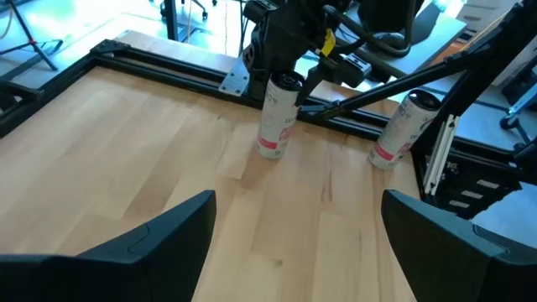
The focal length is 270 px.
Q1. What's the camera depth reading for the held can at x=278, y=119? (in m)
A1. The camera is 0.428 metres from the held can at x=278, y=119.

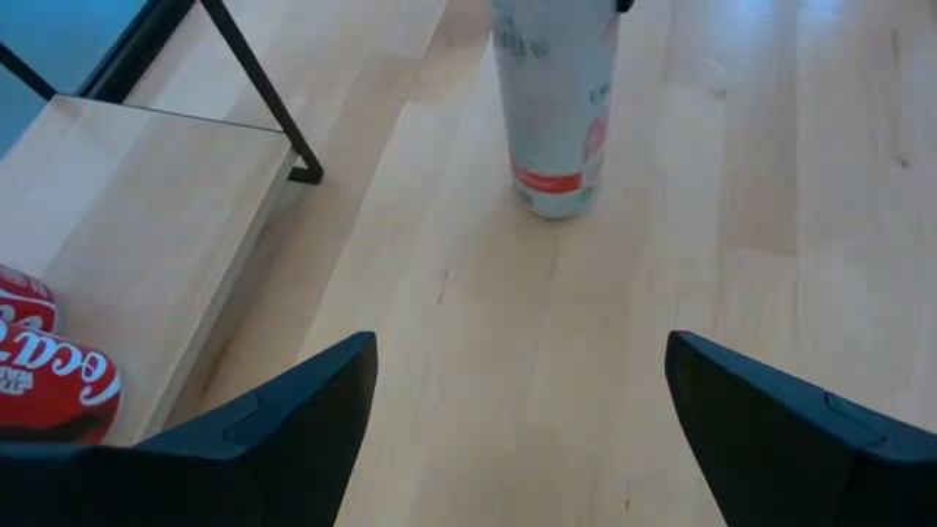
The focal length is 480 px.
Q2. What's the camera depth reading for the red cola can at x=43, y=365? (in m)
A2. The camera is 0.200 metres from the red cola can at x=43, y=365.

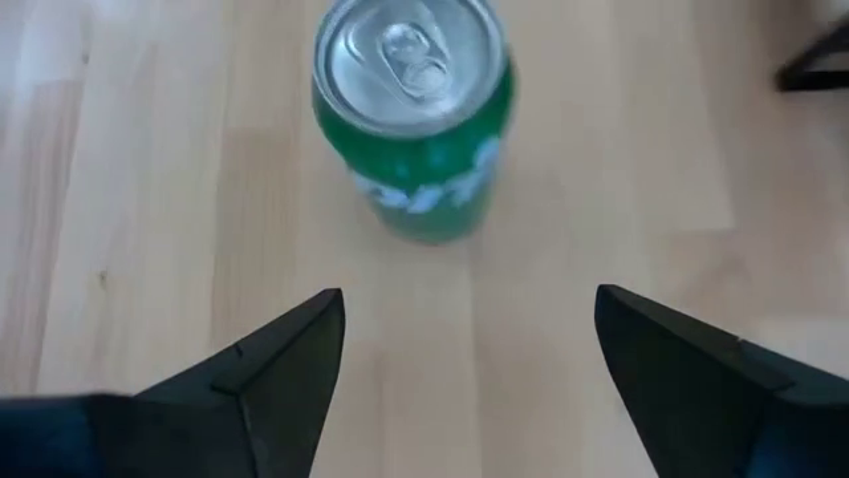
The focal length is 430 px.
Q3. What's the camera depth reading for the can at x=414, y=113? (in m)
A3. The camera is 0.123 metres from the can at x=414, y=113.

